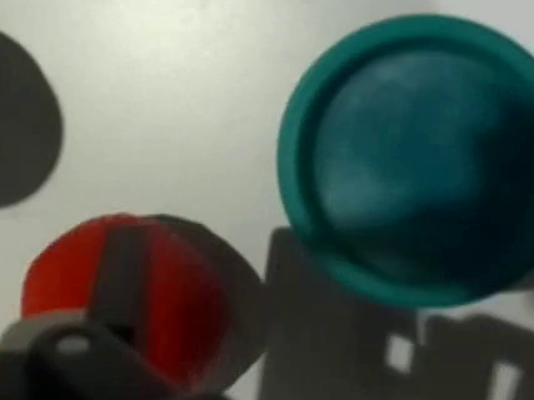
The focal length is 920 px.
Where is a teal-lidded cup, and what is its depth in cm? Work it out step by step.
Location: (427, 160)
Edges: (429, 14), (429, 308)
Span in pixels = 308 - 14 = 294 px
True span ~ 5.1 cm
Depth = focal length * true span / span in pixels = 920 * 5.1 / 294 = 16.0 cm
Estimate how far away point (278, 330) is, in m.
0.22
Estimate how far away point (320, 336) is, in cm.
21.9
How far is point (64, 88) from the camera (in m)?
0.23
